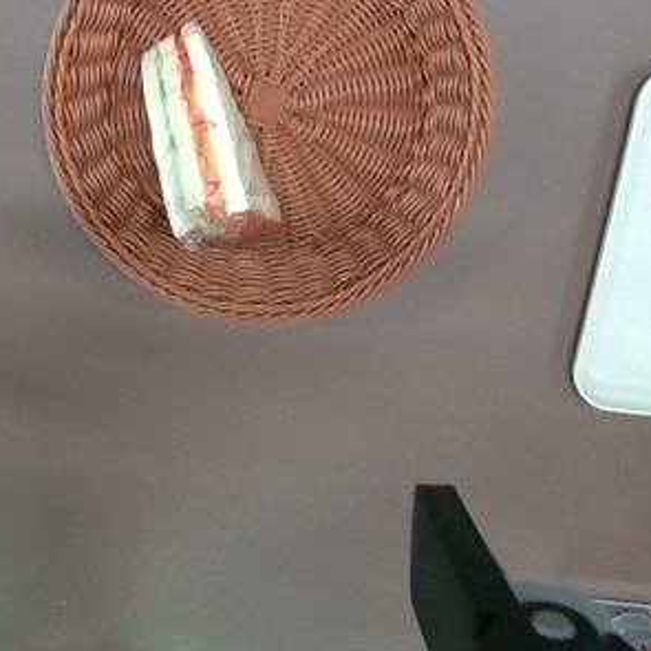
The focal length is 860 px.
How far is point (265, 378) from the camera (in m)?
0.66
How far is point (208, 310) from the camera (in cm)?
58.7
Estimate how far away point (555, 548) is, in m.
0.69
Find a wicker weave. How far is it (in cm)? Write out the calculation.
Position in the image: (340, 18)
Opposite edges: (45, 95), (493, 95)
Apparent size = 493 - 45 = 448 px
Real size ≈ 29.0 cm
Distance from the camera = focal length * real size / apparent size = 860 * 29.0 / 448 = 55.7 cm
